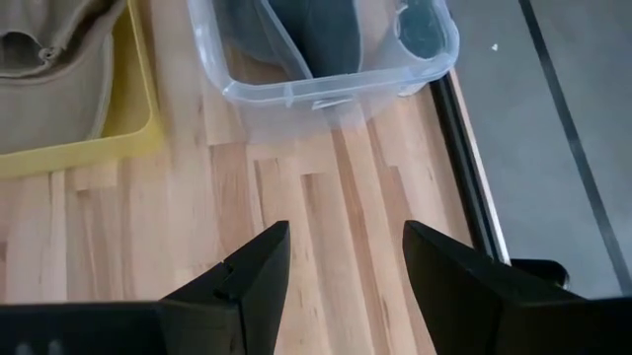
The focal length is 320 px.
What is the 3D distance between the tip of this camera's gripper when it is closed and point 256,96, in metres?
0.129

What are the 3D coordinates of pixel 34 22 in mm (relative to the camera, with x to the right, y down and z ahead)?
(-265, -145, 291)

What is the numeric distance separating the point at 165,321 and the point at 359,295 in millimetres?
318

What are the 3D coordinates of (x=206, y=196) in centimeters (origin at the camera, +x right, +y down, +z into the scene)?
(-11.5, 1.8, 32.1)

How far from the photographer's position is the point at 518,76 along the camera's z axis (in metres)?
1.702

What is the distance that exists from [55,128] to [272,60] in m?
0.209

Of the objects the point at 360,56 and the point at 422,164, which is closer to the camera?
the point at 360,56

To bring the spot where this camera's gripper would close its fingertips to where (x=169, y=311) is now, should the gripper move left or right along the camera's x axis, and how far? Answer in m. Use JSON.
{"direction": "left", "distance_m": 0.027}

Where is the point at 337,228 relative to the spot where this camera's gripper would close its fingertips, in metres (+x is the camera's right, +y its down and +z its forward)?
(0.007, 0.034, 0.232)

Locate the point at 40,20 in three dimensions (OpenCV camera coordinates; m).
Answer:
(-0.260, -0.148, 0.293)

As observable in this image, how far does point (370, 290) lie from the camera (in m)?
0.332

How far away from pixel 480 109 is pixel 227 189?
5.190ft

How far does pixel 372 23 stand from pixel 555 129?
1.716 metres

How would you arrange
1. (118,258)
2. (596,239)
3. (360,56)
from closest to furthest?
(360,56) → (118,258) → (596,239)

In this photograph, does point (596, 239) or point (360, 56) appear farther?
point (596, 239)

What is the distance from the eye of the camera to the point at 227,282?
0.207 ft

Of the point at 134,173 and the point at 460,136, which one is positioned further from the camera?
the point at 460,136

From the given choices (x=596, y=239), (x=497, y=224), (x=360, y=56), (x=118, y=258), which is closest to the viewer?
(x=360, y=56)

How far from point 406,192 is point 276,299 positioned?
0.306m

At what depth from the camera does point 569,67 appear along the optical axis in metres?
1.808

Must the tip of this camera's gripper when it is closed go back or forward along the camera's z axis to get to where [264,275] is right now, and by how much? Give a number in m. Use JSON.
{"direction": "back", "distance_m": 0.039}

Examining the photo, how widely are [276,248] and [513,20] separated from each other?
225.5 centimetres

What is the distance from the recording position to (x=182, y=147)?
0.328 meters

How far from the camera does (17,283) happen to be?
0.272 meters

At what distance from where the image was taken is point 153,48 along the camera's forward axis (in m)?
0.347

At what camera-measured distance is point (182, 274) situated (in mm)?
300

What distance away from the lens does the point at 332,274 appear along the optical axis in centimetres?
32.8
